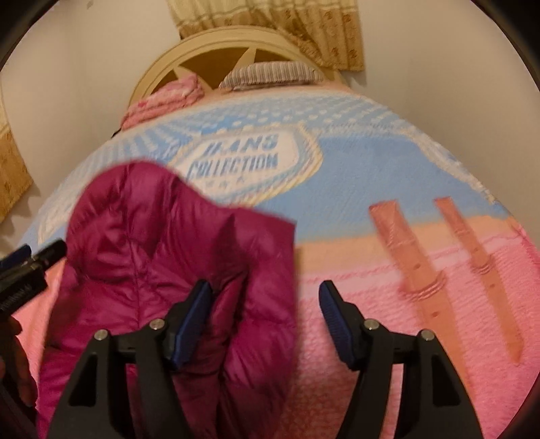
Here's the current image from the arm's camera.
Tell me the distance between the camera and the surface at (x=279, y=200).
Answer: approximately 26.3 cm
How far off is the surface at (x=333, y=352) from the surface at (x=345, y=351)?
Answer: approximately 8.5 cm
How much more remote from the camera is the surface at (x=333, y=352) than the surface at (x=345, y=351)?
Answer: approximately 6.7 cm
How much depth separates the surface at (x=399, y=276) from the surface at (x=242, y=195)?
Answer: approximately 12.2 cm
